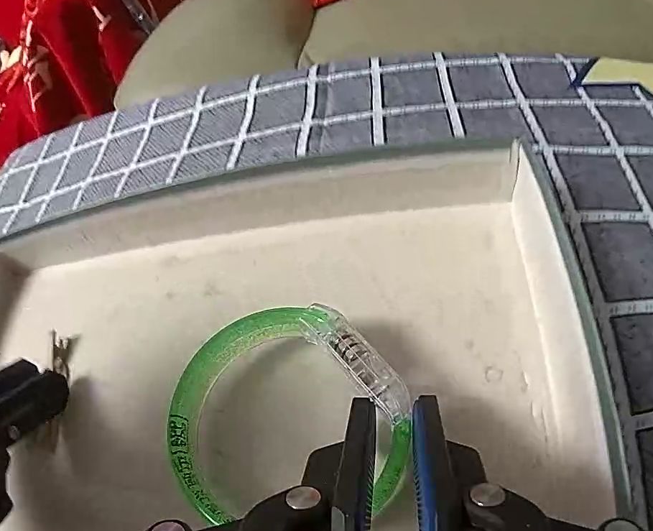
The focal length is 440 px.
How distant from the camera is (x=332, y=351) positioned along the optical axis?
0.445ft

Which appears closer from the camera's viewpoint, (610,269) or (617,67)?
(610,269)

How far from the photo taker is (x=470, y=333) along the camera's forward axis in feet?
0.47

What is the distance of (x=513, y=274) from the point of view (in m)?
0.15

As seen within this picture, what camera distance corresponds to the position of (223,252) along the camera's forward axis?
189 mm

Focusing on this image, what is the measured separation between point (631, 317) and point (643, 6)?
0.56m

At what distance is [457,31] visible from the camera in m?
0.44

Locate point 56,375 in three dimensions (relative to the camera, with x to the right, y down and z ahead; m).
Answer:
(-0.116, 0.043, 0.158)

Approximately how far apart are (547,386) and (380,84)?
191 mm

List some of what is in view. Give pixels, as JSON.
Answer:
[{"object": "translucent green bangle", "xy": [194, 429]}]

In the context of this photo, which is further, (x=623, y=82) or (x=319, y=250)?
(x=623, y=82)

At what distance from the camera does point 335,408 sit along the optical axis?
5.49 inches

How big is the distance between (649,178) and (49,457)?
11.85 inches

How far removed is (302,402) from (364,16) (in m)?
0.53

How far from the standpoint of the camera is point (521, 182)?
0.15m

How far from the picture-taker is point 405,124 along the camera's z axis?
0.22 m

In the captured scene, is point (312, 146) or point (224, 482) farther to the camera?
point (312, 146)

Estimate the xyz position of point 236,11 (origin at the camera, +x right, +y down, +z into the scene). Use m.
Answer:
(-0.136, -0.355, 0.539)
